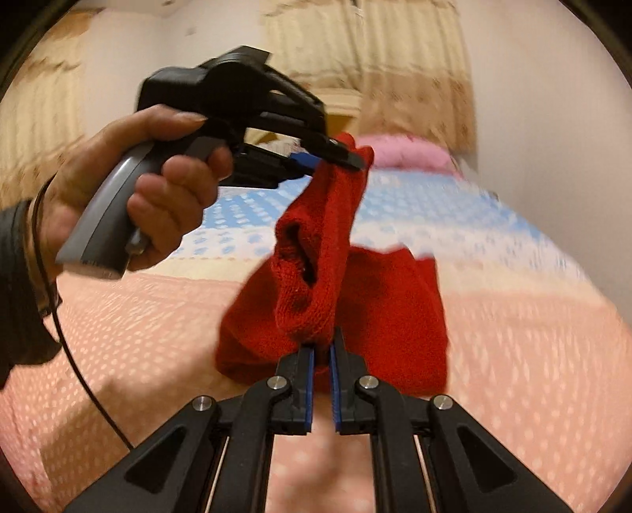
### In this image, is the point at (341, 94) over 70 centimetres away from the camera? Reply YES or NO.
YES.

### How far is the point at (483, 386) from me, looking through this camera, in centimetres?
14.7 centimetres.

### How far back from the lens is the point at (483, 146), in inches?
51.6 inches.

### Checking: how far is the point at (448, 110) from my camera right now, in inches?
47.9 inches.

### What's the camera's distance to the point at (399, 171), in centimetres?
101.4 centimetres.

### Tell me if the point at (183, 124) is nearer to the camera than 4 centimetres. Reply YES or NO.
NO.

